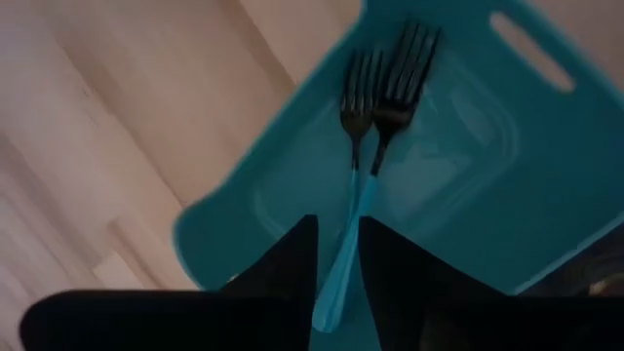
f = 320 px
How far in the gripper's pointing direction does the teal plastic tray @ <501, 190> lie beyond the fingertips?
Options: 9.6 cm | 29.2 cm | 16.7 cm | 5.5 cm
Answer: 9.6 cm
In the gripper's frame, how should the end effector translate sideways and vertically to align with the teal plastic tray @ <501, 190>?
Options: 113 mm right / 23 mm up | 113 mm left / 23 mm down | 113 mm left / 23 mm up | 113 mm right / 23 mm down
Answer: 113 mm right / 23 mm down
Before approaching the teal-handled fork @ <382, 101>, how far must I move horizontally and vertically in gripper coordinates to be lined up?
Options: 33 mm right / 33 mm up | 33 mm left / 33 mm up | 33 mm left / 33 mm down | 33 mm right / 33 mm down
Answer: 33 mm right / 33 mm up
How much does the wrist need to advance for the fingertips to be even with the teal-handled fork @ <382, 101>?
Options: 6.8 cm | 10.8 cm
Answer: 10.8 cm
